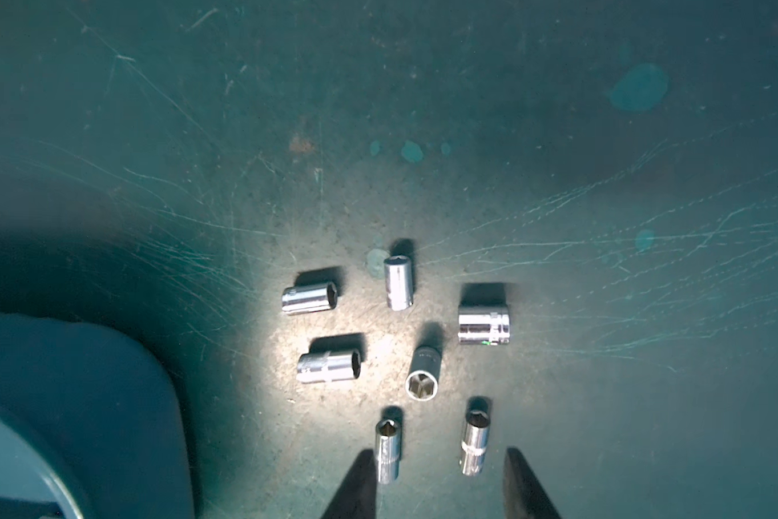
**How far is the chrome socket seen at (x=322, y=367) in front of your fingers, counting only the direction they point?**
Along where the gripper points, the separation between its tips and the chrome socket seen at (x=322, y=367) is 2.8in.

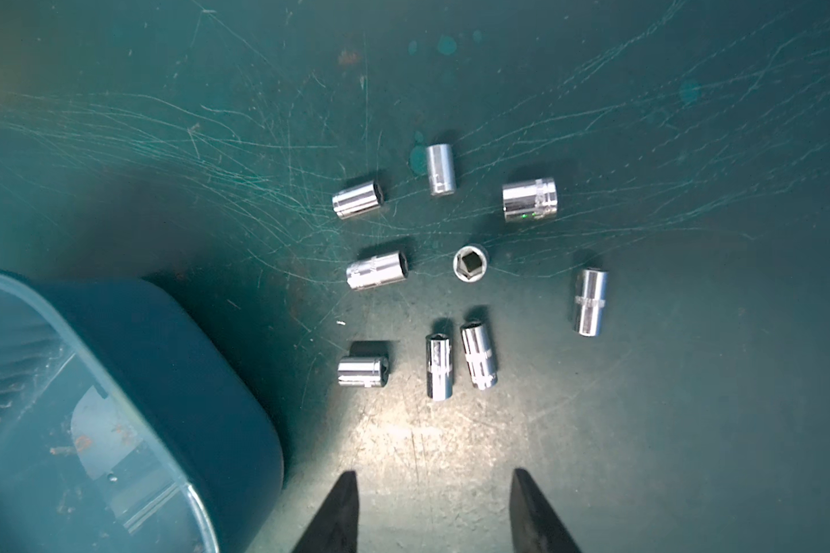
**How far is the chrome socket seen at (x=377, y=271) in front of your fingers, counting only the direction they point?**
Along where the gripper points, the separation between its tips and the chrome socket seen at (x=377, y=271) is 3.8in.

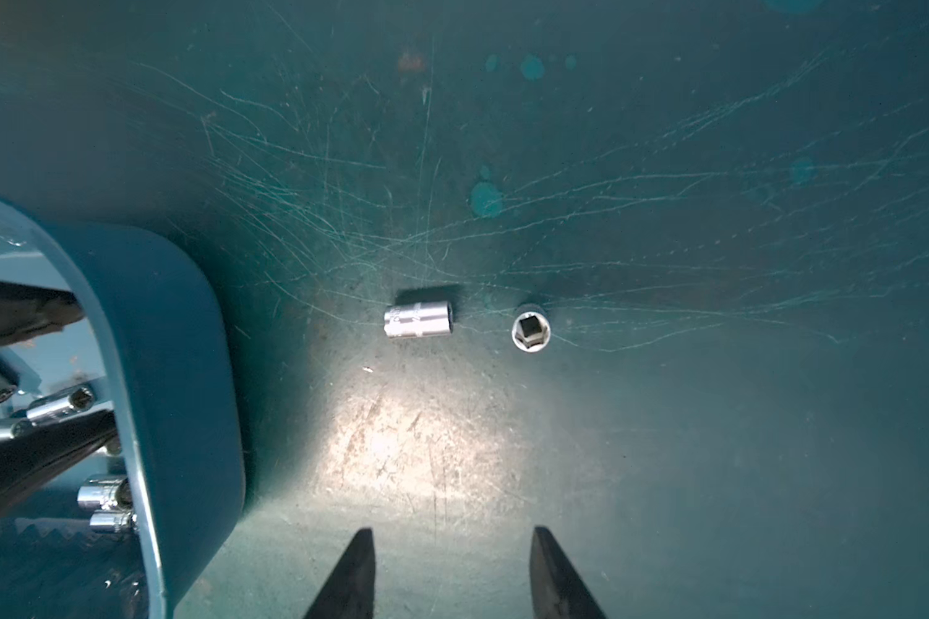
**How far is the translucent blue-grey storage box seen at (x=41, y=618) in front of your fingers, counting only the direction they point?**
Along where the gripper points, the separation between its tips and the translucent blue-grey storage box seen at (x=41, y=618) is 1.7in.

